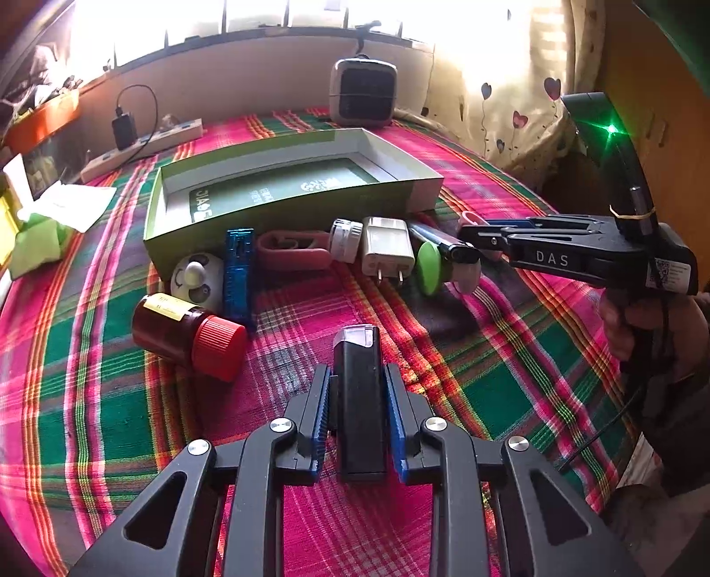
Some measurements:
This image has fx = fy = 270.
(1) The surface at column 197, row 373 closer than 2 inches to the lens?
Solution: No.
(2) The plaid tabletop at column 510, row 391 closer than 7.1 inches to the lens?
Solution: Yes.
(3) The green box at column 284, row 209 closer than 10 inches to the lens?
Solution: Yes.
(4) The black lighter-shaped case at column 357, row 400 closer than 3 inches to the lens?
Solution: No.
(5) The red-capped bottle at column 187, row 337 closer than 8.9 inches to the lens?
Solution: Yes.
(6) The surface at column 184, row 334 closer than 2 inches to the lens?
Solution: No.
